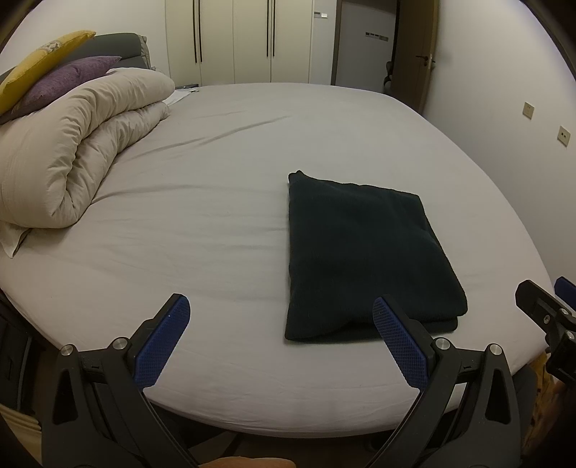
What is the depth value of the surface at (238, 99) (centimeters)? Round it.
96 cm.
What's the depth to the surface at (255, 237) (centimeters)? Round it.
33 cm.
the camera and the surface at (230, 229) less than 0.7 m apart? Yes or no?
Yes.
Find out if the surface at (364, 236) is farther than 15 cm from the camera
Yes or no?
Yes.
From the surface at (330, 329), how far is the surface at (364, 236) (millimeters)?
131 mm.
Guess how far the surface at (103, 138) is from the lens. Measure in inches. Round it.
18 in.
